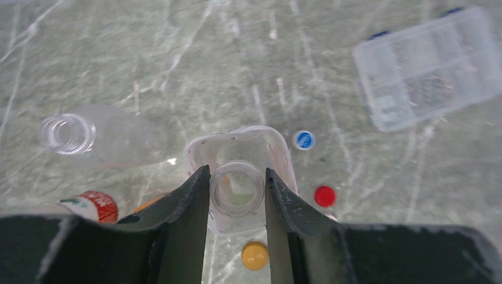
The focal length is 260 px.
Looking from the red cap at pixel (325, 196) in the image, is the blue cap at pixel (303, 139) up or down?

up

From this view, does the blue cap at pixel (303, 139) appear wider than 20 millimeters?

yes

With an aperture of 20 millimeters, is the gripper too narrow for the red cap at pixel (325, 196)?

yes

